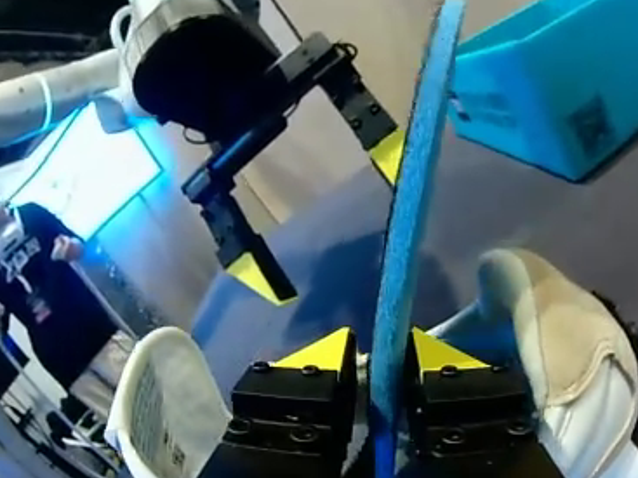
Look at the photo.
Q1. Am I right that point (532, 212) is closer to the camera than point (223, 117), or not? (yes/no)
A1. no

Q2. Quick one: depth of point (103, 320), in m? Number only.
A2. 1.250

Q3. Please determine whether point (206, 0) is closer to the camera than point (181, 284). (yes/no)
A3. yes

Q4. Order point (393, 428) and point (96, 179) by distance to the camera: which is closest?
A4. point (393, 428)

